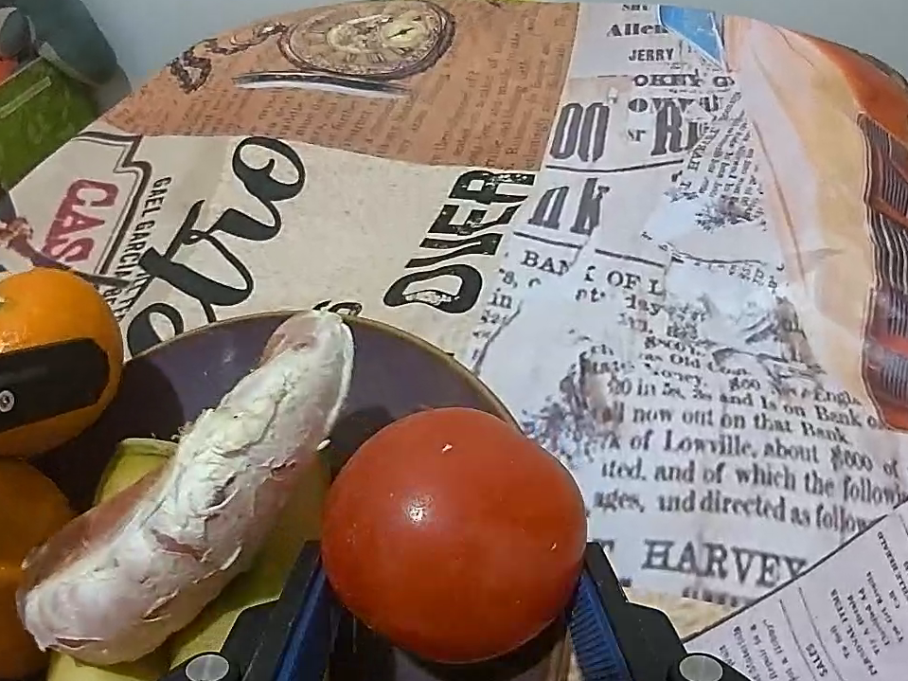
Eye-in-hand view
**Question:** For a two-finger grasp, how wide is the tomato at [452, 522], in meters?
**Answer:** ~0.046 metres

**Question:** What distance separates the tomato at [452, 522] from the camera, in meters?
**Answer:** ~0.092 metres

